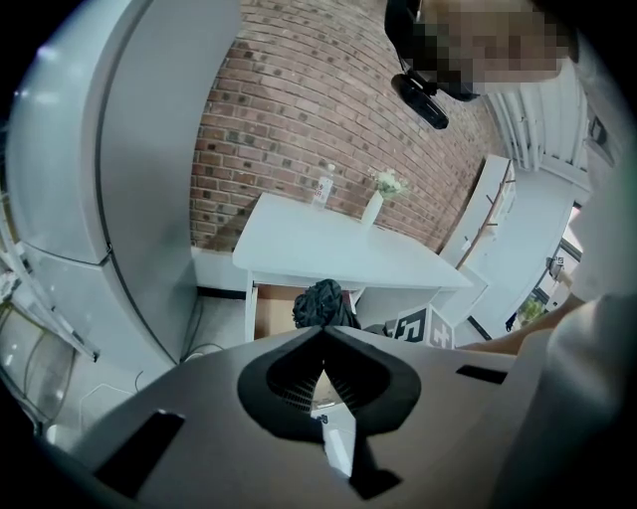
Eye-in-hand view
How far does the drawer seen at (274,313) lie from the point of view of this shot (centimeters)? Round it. Roughly 42 cm
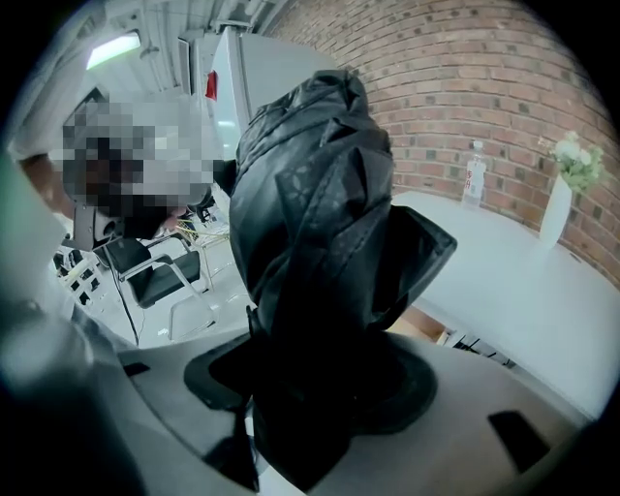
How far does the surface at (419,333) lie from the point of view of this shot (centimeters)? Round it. Roughly 27 cm
